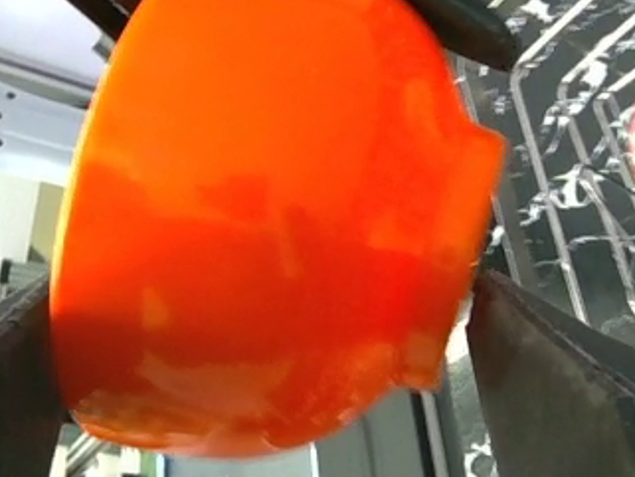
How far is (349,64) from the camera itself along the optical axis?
0.122 m

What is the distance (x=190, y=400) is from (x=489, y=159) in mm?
64

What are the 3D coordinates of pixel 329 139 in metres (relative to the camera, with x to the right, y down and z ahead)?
(0.002, -0.015, 0.118)

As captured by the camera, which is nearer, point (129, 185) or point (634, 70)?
point (129, 185)

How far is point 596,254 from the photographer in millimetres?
448

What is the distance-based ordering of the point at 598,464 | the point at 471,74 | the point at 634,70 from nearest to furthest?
the point at 598,464 < the point at 634,70 < the point at 471,74

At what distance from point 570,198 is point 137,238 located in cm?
40.0

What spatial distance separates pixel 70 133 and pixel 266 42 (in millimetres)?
449

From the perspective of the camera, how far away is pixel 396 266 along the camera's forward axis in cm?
12.5

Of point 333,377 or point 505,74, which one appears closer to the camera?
point 333,377

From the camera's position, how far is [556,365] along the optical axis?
3.93 inches

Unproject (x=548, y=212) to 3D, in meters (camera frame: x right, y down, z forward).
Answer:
(0.142, -0.017, 0.486)

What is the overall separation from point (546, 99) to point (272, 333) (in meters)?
0.430

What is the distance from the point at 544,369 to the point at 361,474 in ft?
1.646

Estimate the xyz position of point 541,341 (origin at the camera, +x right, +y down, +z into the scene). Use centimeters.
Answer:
(3.0, 1.3, 10.6)

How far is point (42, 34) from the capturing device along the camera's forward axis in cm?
85.5

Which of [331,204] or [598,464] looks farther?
[331,204]

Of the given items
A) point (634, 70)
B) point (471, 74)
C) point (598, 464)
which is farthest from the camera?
point (471, 74)

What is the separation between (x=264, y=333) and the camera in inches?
4.75

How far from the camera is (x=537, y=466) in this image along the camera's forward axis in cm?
10.8

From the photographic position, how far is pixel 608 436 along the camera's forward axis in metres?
0.085

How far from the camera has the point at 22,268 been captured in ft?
7.578

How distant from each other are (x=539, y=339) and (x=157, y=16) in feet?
0.239
